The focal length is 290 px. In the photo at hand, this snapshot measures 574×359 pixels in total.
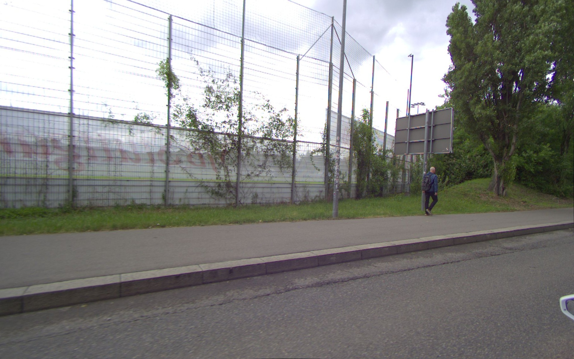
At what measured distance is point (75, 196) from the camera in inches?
330

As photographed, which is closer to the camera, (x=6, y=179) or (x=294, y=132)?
(x=6, y=179)

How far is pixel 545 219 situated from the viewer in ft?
35.3

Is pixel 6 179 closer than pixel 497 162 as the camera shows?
Yes

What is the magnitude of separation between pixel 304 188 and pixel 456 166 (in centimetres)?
1875

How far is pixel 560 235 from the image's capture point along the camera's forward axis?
8737mm

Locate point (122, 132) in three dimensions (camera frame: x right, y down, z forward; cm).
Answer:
(-507, -142, 895)

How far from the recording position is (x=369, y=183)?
18.0 metres

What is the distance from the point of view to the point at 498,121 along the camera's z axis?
17938 mm

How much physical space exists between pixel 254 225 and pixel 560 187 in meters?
27.5

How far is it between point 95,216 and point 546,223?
549 inches

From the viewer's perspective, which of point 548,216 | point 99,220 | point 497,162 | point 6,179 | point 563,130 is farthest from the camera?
point 563,130

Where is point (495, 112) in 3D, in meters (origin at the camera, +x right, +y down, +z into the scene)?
(13.10, -4.21, 18.66)

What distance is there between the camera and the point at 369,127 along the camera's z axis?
17249 mm

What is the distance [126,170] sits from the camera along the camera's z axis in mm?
9043

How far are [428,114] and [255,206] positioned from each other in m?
8.65

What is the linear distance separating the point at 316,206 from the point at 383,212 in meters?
2.48

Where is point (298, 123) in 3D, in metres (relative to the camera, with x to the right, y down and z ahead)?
(0.38, -2.33, 12.33)

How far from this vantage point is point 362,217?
962 centimetres

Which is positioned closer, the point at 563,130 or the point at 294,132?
the point at 294,132

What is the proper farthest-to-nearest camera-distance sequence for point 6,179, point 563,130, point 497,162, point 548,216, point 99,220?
point 563,130 > point 497,162 > point 548,216 > point 6,179 > point 99,220

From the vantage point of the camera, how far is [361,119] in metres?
16.4

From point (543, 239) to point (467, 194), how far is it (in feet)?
36.0
